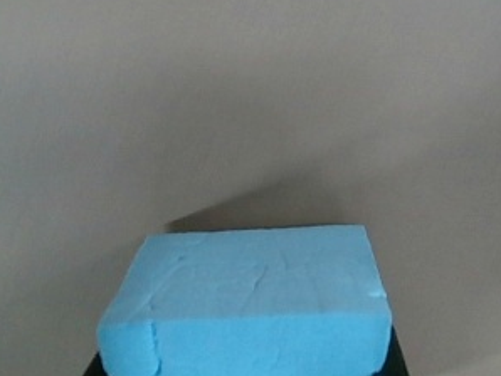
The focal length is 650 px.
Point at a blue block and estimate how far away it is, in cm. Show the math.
Pixel: (244, 338)
Edge pixels: (108, 372), (375, 372)
Size in the image = 375 - 108 = 267 px
Physical size ≈ 5.4 cm
Depth = focal length * physical size / size in the image = 650 * 5.4 / 267 = 13.1 cm
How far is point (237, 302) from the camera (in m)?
0.14
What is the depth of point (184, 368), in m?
0.13
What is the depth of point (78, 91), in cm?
18.1
